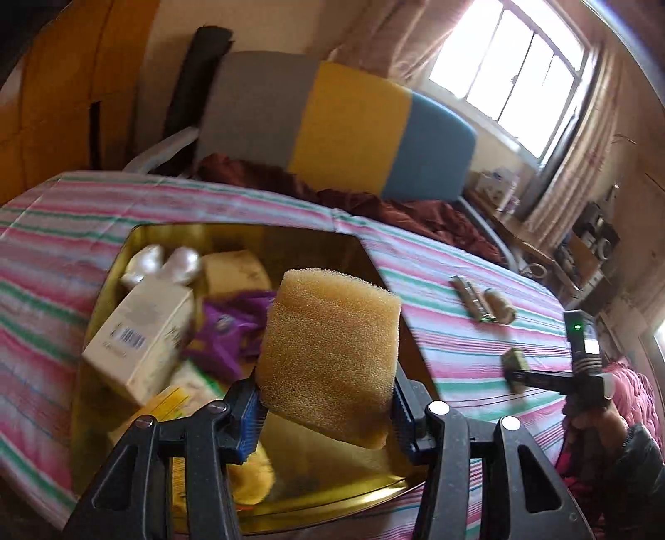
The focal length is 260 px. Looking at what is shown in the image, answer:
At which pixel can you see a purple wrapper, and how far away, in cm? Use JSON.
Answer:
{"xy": [233, 332], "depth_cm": 19.2}

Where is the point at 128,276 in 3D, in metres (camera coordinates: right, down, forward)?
(-0.186, -0.012, 0.186)

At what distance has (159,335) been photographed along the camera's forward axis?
14.8cm

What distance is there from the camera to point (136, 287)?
165 mm

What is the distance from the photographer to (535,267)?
3.318 ft

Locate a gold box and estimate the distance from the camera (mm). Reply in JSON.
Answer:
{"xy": [291, 249], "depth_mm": 305}

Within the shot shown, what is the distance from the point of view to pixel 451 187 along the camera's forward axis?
38.17 inches

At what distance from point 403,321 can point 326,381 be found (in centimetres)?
15.9

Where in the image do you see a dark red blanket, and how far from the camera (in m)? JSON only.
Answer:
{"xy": [416, 208], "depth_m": 0.655}

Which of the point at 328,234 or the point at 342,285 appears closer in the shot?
the point at 342,285

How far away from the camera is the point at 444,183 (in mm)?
956

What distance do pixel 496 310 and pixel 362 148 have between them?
74.6cm

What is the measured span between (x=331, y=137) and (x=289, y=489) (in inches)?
37.94

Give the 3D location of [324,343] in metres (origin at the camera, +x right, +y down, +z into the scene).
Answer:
(-0.001, 0.021, 0.095)

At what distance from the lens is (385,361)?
9.2cm

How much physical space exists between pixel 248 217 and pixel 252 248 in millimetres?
102

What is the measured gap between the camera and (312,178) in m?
0.90

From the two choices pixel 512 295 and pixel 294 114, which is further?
pixel 294 114

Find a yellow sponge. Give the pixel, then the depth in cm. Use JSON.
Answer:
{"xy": [328, 357], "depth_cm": 9.3}

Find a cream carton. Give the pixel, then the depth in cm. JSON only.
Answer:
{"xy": [141, 345], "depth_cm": 13.6}

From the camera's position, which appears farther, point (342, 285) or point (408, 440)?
point (342, 285)

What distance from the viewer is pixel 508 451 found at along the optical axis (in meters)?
0.05
